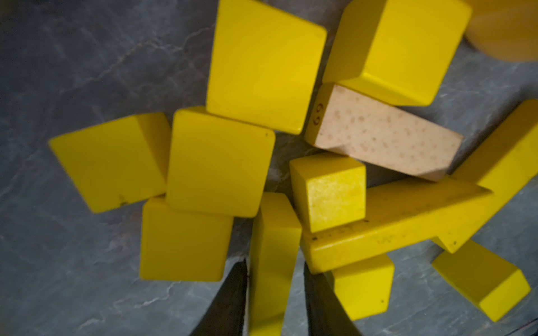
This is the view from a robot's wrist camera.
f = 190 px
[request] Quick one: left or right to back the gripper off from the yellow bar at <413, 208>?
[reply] left
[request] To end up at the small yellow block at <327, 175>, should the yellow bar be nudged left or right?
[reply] left
